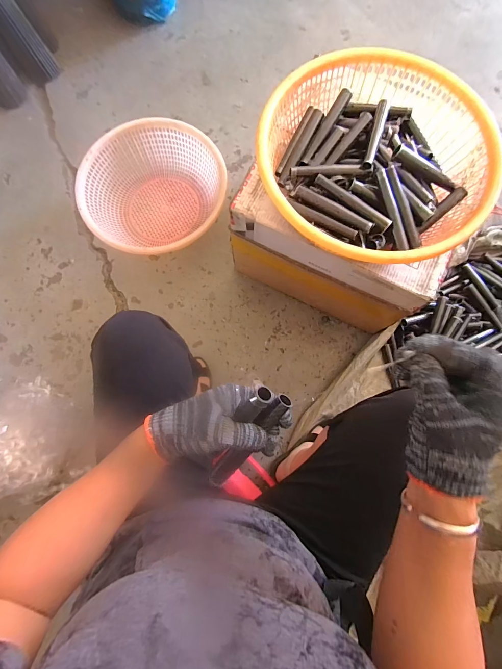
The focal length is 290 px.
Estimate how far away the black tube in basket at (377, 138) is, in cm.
52.9
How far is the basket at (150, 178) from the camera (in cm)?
86.0
